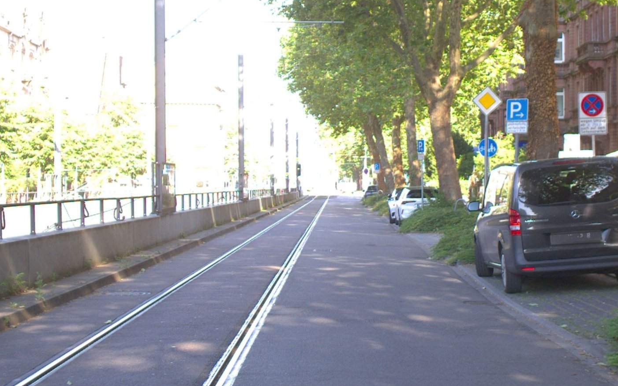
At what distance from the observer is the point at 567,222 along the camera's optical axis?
20.8 metres

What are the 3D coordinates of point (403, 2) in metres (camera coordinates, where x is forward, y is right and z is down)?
(48.57, 3.04, -6.09)

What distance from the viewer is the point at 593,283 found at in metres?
24.1

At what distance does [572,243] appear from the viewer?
2070 cm

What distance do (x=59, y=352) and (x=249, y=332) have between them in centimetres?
259

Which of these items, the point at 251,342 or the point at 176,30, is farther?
the point at 176,30

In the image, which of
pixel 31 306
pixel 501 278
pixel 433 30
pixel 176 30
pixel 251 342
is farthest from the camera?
pixel 433 30

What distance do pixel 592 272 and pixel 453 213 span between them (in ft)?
85.4

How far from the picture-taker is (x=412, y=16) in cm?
4867

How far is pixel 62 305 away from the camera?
17587mm

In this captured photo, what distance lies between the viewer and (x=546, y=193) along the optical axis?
823 inches

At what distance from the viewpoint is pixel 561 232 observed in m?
20.7

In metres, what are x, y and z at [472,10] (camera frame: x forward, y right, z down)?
(48.84, 5.29, -5.85)

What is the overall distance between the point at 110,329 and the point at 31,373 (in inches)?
165

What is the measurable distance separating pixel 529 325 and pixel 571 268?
102 inches

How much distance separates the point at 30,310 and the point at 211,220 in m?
24.2

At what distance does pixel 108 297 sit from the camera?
21.2 meters

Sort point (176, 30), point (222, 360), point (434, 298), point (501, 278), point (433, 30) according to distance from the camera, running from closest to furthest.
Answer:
point (222, 360) < point (434, 298) < point (501, 278) < point (176, 30) < point (433, 30)

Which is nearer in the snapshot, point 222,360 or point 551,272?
point 222,360

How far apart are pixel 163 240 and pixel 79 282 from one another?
998 centimetres

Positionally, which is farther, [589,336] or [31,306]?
[31,306]

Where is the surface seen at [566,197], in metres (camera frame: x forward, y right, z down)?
(20.89, 3.56, 0.07)

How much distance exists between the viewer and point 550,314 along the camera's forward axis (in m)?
19.7
